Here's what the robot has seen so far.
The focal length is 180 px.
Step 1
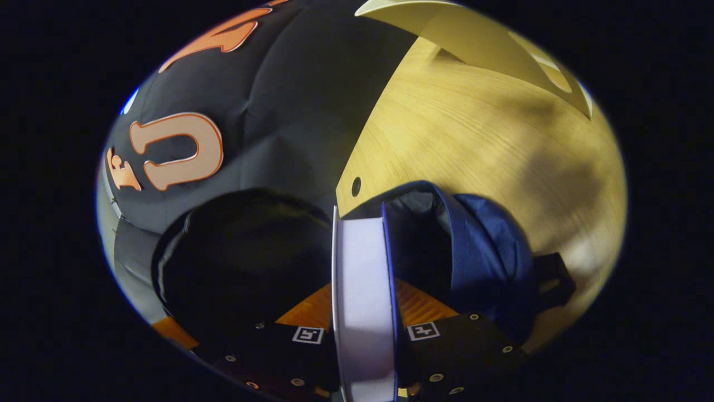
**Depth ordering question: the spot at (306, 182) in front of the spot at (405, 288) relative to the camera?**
No.

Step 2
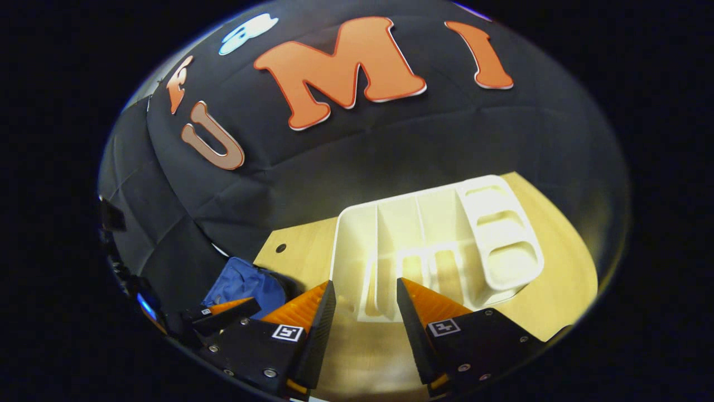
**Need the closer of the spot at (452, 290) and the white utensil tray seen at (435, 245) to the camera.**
The spot at (452, 290).

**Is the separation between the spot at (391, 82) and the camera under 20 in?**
Yes.

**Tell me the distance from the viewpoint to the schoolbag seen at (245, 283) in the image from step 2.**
15.3 in.

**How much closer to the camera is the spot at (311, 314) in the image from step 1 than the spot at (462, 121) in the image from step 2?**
10.9 in.

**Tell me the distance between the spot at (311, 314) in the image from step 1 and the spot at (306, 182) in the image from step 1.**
20.5 in.

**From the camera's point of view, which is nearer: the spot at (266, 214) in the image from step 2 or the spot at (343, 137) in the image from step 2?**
The spot at (343, 137) in the image from step 2.

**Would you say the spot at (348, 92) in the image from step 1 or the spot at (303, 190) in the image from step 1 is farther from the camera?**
The spot at (303, 190) in the image from step 1.

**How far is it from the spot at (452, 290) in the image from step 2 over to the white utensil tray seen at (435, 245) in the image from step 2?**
5.0 in.

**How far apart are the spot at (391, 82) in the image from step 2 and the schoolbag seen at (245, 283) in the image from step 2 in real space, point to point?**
27.0 in.

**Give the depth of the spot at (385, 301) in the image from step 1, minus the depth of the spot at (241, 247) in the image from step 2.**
-23.5 in.

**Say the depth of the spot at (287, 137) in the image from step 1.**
16.2 in.

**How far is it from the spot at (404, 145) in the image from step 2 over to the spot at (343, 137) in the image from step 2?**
6.2 in.

